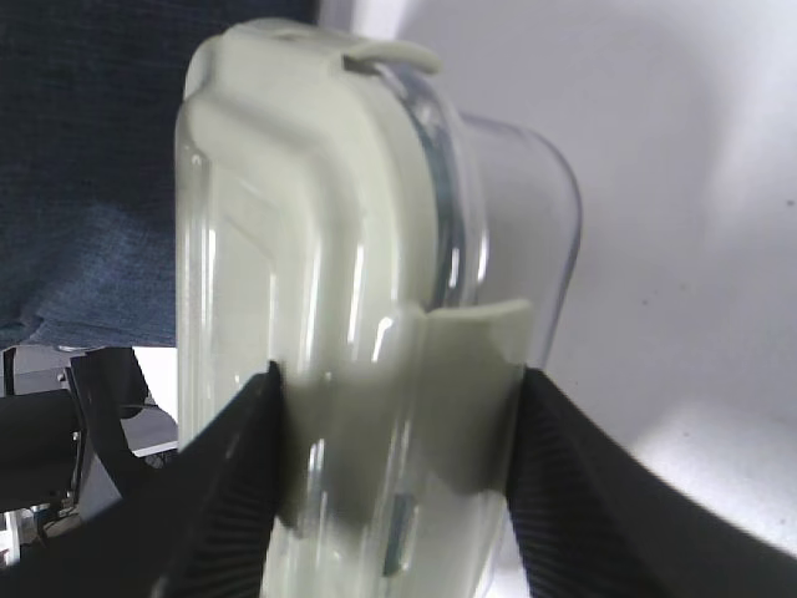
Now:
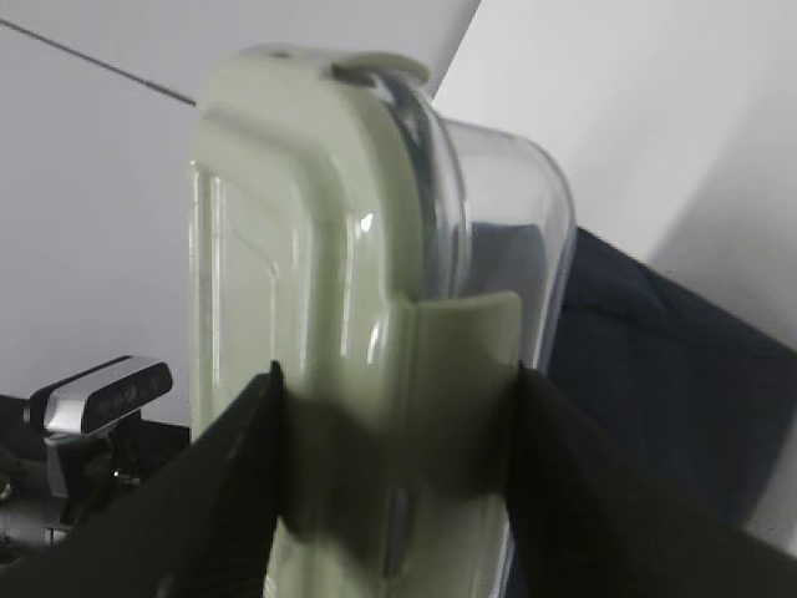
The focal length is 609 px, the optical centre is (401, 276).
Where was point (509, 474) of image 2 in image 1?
on the gripper
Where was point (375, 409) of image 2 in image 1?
moved
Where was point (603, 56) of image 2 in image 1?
out of view
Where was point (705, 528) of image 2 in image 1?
on the gripper
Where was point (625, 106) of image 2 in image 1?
out of view
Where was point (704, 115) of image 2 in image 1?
out of view
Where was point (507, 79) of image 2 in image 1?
out of view
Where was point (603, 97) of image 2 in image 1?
out of view
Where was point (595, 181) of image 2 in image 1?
out of view
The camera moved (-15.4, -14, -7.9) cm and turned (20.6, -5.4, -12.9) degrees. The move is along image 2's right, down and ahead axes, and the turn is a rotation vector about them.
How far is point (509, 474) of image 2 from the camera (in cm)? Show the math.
Match in image 1: it moves with the camera, so can't triangulate
Depth by eye ≈ 10.8 cm
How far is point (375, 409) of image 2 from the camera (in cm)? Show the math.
Match in image 1: it moved, so can't triangulate
Depth by eye ≈ 9.4 cm
